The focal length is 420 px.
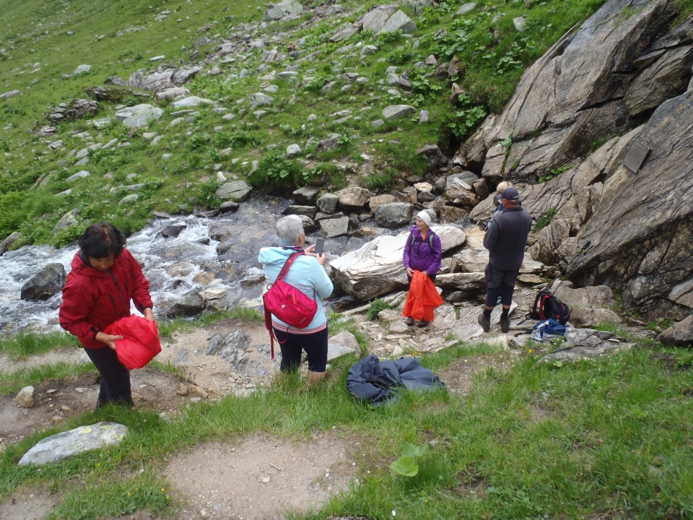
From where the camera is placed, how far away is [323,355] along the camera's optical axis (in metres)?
5.76

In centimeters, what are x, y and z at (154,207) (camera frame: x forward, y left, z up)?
(1525, 692, 189)

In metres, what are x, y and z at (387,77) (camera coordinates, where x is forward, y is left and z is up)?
(18.05, -1.74, 7.78)

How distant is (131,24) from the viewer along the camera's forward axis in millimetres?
42125

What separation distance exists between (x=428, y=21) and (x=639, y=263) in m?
17.0

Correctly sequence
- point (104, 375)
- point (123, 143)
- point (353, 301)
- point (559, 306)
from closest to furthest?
point (104, 375) → point (559, 306) → point (353, 301) → point (123, 143)

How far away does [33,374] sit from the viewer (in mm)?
6828

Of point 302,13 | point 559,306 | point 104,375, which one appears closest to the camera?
point 104,375

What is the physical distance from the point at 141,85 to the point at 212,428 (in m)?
29.4

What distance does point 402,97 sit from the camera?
55.8 ft

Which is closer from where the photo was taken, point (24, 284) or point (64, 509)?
point (64, 509)

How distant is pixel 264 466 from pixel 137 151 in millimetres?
17424

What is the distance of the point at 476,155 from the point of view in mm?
14500

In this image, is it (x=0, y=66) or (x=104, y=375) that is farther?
(x=0, y=66)

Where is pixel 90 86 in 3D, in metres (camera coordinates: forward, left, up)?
(28.31, 17.14, 11.63)

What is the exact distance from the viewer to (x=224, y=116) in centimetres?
1891

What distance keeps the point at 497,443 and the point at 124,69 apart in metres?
36.7

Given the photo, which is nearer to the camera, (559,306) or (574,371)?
(574,371)

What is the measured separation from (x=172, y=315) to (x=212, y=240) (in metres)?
3.96

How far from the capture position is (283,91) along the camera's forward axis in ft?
64.7

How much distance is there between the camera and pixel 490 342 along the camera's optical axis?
738 centimetres

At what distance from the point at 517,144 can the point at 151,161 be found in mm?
14064

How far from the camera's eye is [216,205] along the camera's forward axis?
15406mm
